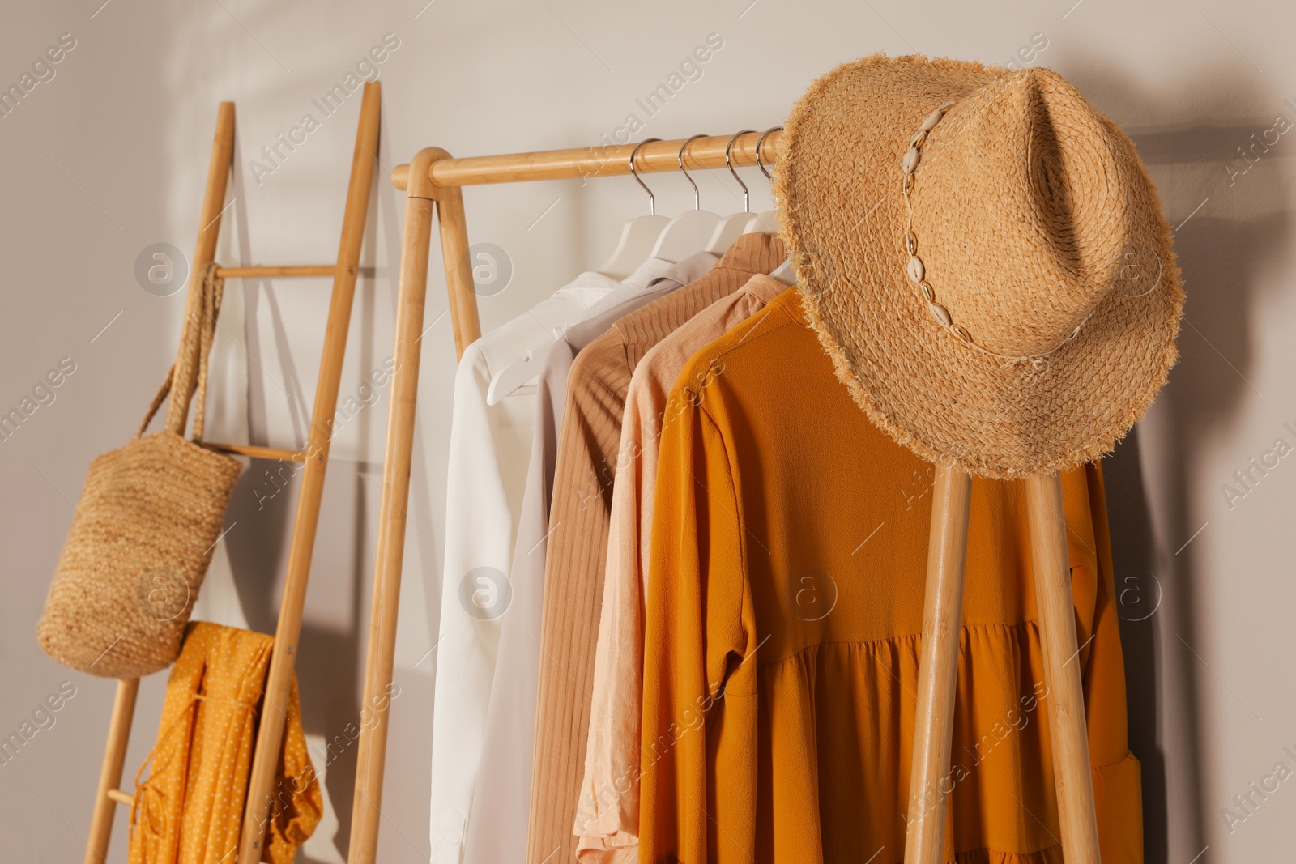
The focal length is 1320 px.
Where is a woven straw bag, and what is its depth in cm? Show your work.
Position in the image: (146, 529)
Edges: (95, 673), (215, 268)
Size in the image = √((215 - 95)² + (673 - 268)²) = 422 px
Actual size ≈ 57.2 cm
Depth = focal length × actual size / size in the image = 1320 × 57.2 / 422 = 178.9 cm
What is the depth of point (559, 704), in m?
1.171
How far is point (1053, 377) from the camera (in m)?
1.055
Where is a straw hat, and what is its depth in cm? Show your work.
Position in the image: (978, 258)
Edges: (837, 67), (1114, 440)
Size in the image = √((1114 - 837)² + (440 - 67)²) = 465 px
Actual size ≈ 36.2 cm
Depth = focal length × actual size / size in the image = 1320 × 36.2 / 465 = 102.8 cm
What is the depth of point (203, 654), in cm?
183.9
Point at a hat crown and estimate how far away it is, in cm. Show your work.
Position in the image: (1028, 214)
Edges: (1017, 71), (1038, 354)
Size in the image = √((1038 - 1017)² + (354 - 71)²) = 284 px
Actual size ≈ 20.7 cm
Depth = focal length × actual size / size in the image = 1320 × 20.7 / 284 = 96.2 cm
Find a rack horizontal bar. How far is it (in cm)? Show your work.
Position in the image: (598, 162)
Edges: (392, 177), (777, 146)
Size in the image = √((777 - 392)² + (177 - 146)²) = 386 px
Actual size ≈ 38.8 cm
Depth = focal length × actual size / size in the image = 1320 × 38.8 / 386 = 132.7 cm
